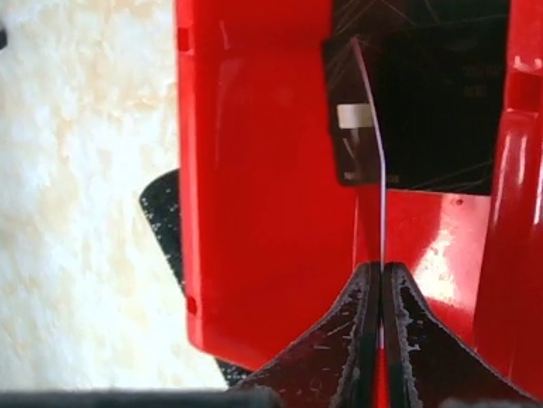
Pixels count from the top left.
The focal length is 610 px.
Query: 10 cm: is the black card at (443, 113) farther than that from the camera?
Result: Yep.
Query: So how far is the spot at pixel (55, 312) from the black card at (443, 113)?
Result: Approx. 44.7 cm.
Query: closer one? the spot at pixel (55, 312) / the spot at pixel (499, 379)
Result: The spot at pixel (499, 379).
Query: Let me know the depth of the spot at pixel (332, 322).
Result: Approx. 10.3 cm.
Query: Give me the depth of the spot at pixel (237, 331).
Result: Approx. 22.2 cm.
Query: Need the closer of the spot at pixel (43, 153) and the spot at pixel (106, 34) to the camera.
Result: The spot at pixel (106, 34).
Query: Range to the spot at pixel (301, 172)?
Result: Approx. 22.9 cm.
